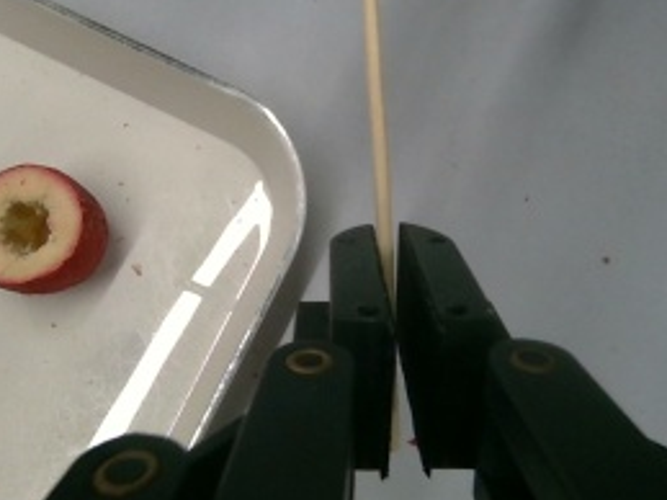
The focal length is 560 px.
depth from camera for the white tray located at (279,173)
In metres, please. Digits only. 0.136
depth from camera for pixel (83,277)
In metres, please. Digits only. 0.129
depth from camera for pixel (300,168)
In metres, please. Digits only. 0.127
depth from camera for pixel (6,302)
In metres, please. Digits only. 0.136
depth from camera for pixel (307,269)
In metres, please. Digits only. 0.143
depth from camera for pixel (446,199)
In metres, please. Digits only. 0.146
